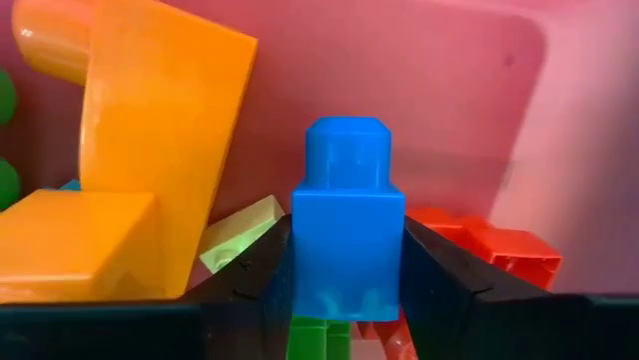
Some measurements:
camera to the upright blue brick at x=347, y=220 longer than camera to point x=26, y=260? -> Yes.
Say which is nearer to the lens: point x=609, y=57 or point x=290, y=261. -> Pretty sure it's point x=290, y=261.
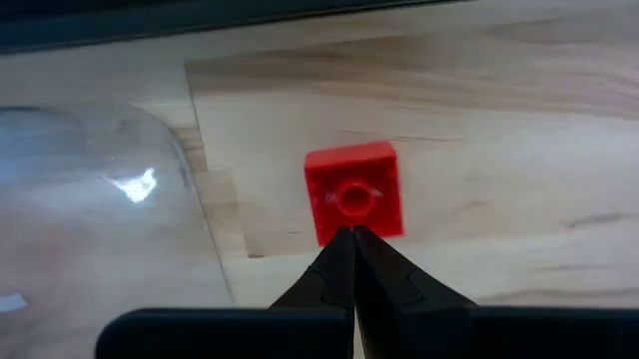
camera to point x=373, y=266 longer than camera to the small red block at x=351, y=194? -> No.
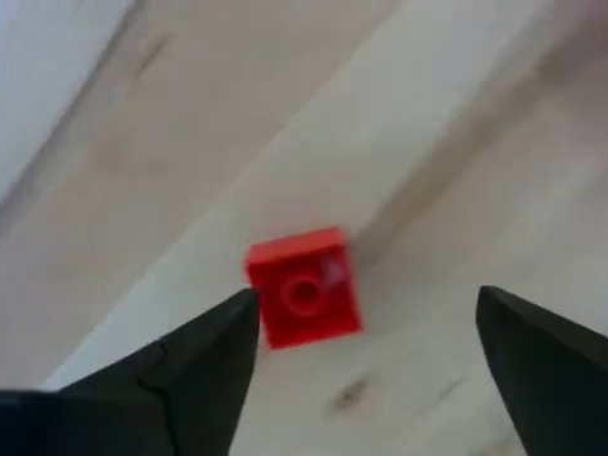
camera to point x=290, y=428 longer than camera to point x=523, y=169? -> Yes.
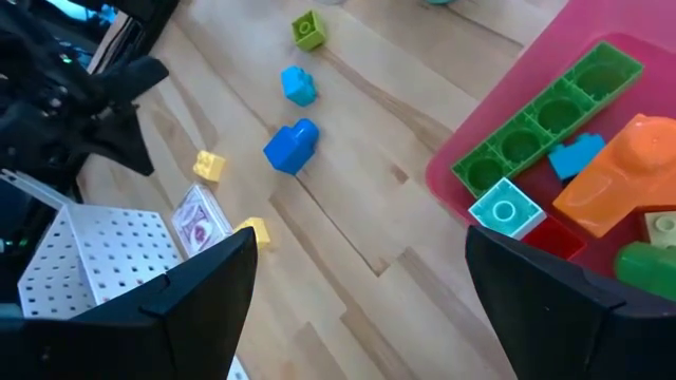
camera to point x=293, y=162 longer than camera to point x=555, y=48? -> Yes.
